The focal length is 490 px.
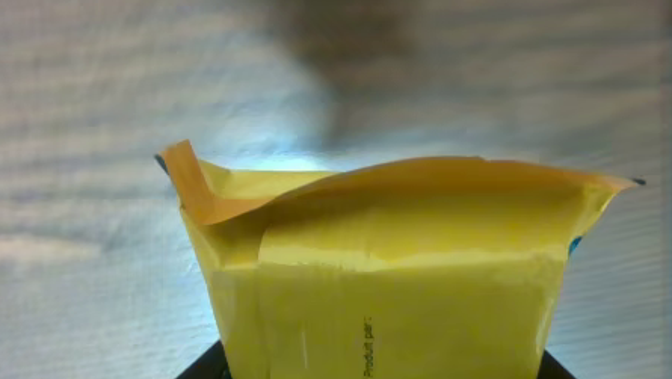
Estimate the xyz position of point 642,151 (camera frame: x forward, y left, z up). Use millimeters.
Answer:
(159, -105, 13)

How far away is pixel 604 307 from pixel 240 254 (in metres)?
0.168

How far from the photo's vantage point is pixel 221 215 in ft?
0.238

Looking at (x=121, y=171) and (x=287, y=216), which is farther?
(x=121, y=171)

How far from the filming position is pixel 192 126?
16.2 centimetres

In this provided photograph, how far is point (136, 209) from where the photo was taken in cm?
17.4

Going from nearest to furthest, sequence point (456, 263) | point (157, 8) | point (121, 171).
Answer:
point (456, 263)
point (157, 8)
point (121, 171)

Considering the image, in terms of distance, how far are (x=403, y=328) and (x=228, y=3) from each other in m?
0.116

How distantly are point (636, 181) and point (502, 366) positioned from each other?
127mm

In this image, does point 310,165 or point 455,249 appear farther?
point 310,165

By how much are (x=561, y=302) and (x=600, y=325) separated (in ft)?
0.069

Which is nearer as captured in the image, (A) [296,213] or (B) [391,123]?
(A) [296,213]

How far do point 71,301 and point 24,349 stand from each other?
0.032 m

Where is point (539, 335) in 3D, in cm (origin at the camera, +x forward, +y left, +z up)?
(6.9, -2.9, -2.1)

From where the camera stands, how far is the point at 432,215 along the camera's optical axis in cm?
6.9

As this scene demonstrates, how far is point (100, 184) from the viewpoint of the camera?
171 millimetres

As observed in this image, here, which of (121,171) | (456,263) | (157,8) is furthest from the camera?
(121,171)

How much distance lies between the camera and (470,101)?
0.508 ft

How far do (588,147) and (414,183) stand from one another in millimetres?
113

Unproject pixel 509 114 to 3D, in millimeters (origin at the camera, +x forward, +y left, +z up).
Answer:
(156, -57, 25)

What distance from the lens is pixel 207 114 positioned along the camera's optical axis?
16.0 cm

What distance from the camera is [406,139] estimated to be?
160mm

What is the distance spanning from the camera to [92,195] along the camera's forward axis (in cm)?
17.2
